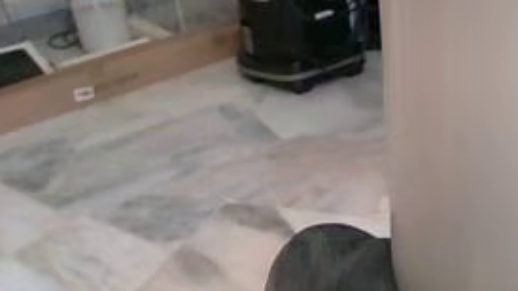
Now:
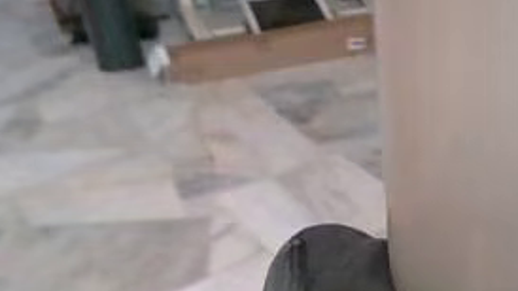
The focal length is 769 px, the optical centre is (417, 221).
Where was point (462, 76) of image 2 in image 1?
moved
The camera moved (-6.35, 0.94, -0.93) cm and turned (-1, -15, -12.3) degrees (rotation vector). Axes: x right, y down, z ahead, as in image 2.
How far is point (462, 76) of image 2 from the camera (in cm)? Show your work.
In image 1: it moved, so can't triangulate
Estimated depth ≈ 6.6 cm
